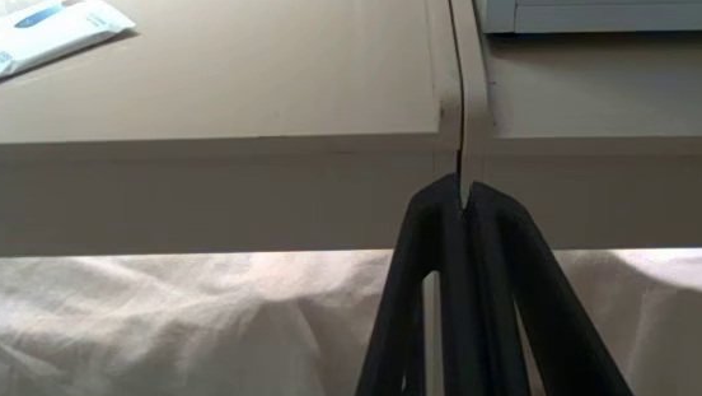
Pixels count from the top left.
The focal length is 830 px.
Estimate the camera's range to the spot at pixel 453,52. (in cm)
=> 55.9 centimeters.
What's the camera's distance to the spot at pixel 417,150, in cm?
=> 53.7 centimeters.
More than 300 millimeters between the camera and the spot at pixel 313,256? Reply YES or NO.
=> YES.
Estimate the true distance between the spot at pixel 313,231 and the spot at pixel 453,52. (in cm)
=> 15.4 centimeters.
